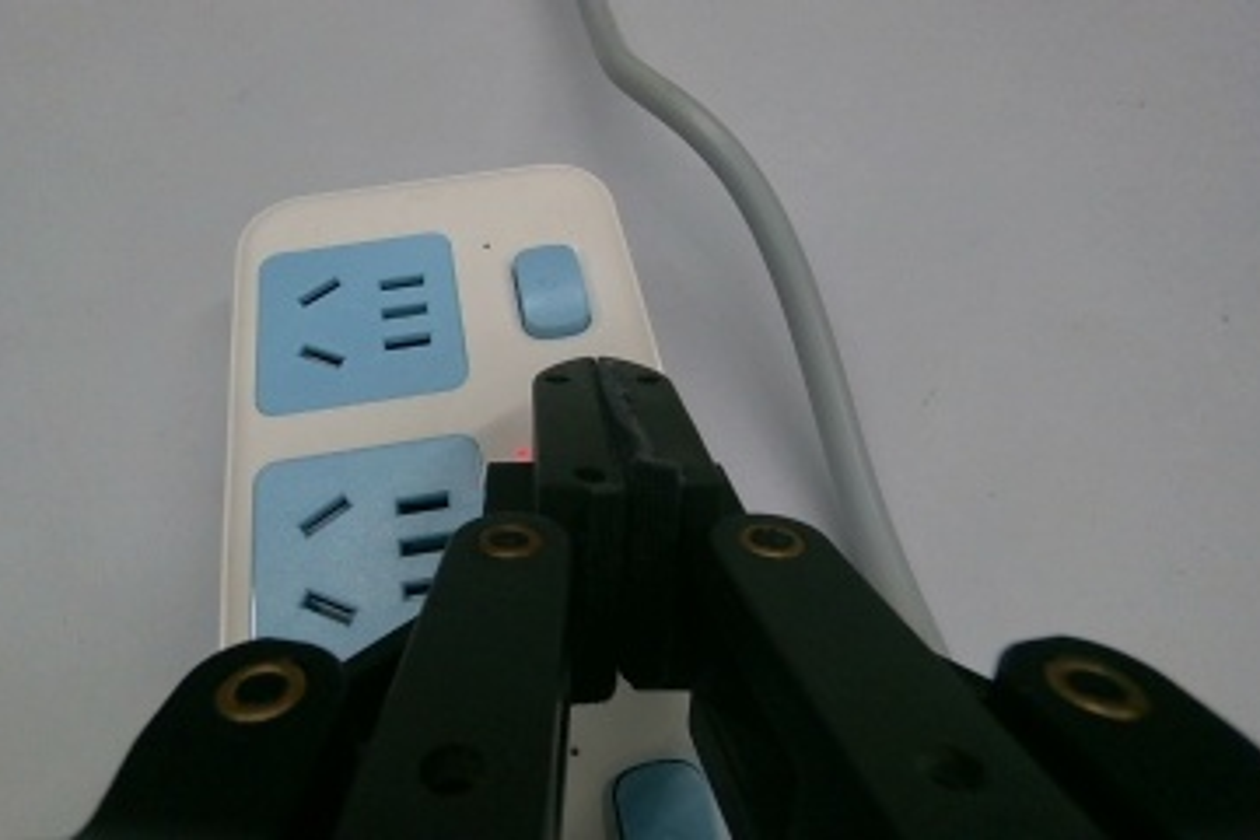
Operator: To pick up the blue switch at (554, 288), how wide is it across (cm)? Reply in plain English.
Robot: In reality, the blue switch at (554, 288) is 1.1 cm wide.
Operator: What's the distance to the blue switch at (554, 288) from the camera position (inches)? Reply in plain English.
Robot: The blue switch at (554, 288) lies at roughly 5.1 in from the camera.
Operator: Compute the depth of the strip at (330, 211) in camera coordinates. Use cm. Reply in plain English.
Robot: The range from the camera to the strip at (330, 211) is 14.1 cm.
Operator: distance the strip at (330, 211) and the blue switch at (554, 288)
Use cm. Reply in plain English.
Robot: The blue switch at (554, 288) lies at a distance from the strip at (330, 211) of about 4.7 cm.
